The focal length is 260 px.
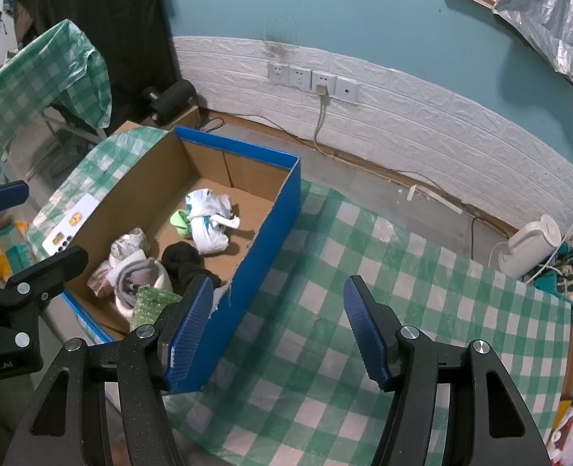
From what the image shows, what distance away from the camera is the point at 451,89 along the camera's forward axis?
1.785 feet

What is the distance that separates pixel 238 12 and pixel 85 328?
0.96m

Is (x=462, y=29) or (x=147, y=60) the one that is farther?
(x=147, y=60)

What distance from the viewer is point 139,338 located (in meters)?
0.07

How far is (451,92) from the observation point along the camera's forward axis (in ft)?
1.80

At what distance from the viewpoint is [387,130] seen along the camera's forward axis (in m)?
0.78

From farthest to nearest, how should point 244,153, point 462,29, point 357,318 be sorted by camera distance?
1. point 462,29
2. point 244,153
3. point 357,318

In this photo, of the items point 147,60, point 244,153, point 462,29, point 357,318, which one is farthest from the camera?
point 147,60

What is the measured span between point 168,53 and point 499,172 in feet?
4.49

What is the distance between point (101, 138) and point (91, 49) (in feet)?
1.18

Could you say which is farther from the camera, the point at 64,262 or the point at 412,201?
the point at 412,201

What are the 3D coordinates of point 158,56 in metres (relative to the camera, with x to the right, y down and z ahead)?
(-0.538, -0.735, 0.822)

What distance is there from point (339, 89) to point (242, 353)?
78.9 cm

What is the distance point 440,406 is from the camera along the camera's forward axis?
25.8cm

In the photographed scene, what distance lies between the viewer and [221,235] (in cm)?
34.8

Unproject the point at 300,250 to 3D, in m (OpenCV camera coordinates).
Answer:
(0.019, 0.024, 0.363)

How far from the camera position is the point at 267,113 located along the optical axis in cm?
97.6

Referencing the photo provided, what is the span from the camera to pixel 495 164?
0.62 m

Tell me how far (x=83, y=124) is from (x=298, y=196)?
3.409 feet

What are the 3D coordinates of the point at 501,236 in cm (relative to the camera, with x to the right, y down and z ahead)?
(84.1, 3.1, 77.1)

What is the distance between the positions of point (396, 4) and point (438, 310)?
0.69 metres

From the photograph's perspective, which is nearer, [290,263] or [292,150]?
[290,263]

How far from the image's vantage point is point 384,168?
906mm
